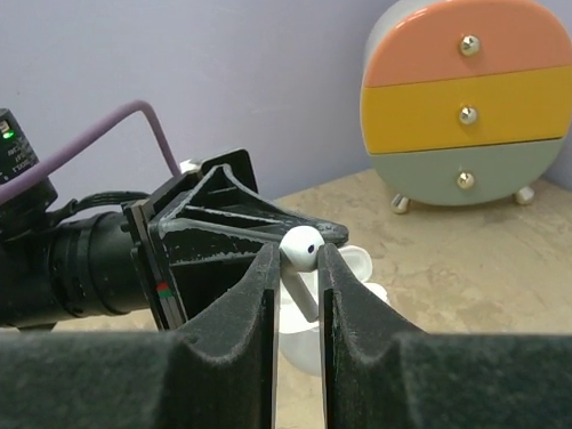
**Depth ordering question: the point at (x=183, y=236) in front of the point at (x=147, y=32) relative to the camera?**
yep

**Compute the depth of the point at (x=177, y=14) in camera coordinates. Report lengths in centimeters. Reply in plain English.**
Somewhere near 56.4 centimeters.

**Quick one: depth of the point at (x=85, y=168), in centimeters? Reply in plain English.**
It's 61.3 centimeters away.

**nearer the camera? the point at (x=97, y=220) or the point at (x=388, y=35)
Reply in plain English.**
Pretty sure it's the point at (x=97, y=220).

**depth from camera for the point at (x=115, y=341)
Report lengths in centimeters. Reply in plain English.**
Its depth is about 3.5 centimeters.

